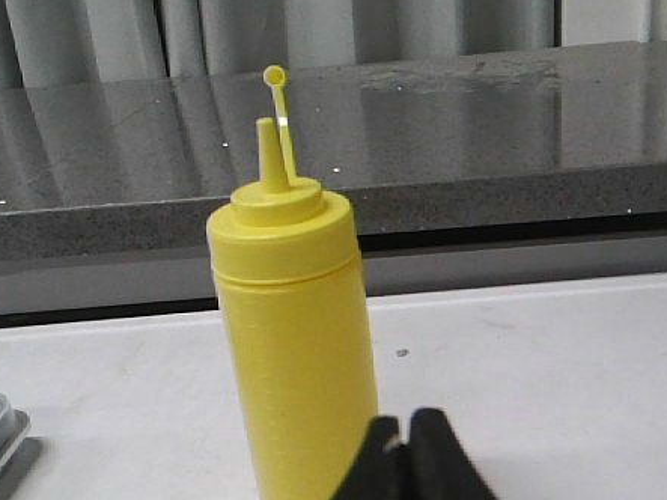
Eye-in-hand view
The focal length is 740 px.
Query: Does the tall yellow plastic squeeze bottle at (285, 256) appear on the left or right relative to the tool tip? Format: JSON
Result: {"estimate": "left"}
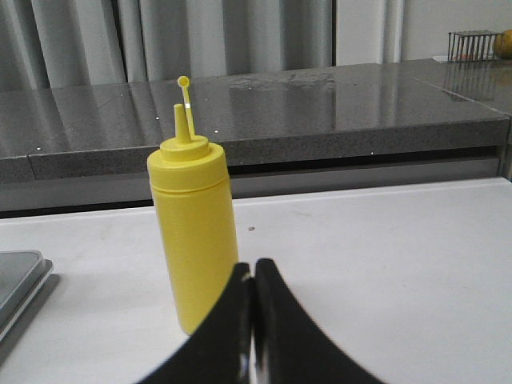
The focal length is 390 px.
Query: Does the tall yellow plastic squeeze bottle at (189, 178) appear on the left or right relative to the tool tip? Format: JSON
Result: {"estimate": "left"}
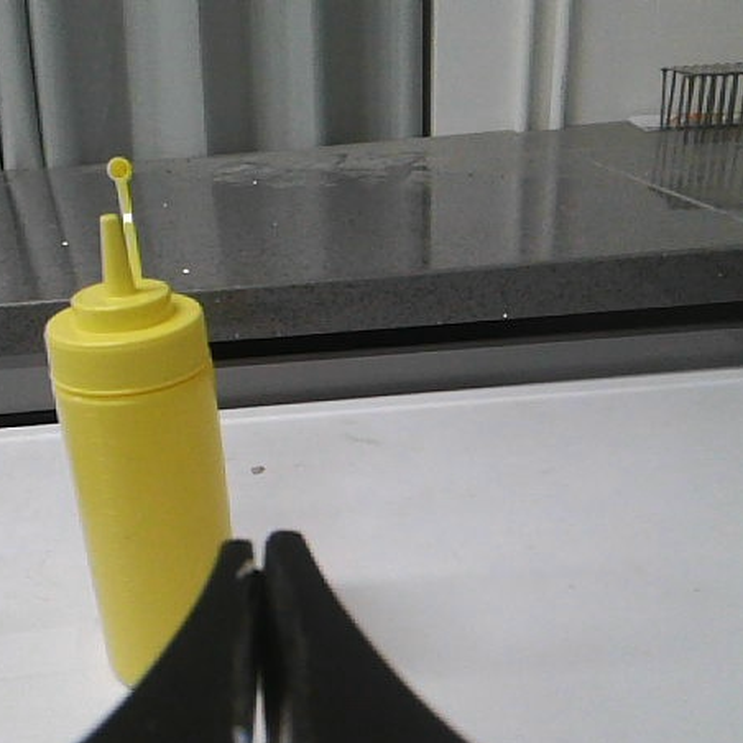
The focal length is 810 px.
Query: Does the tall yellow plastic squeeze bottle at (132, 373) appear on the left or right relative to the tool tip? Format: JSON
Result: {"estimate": "left"}
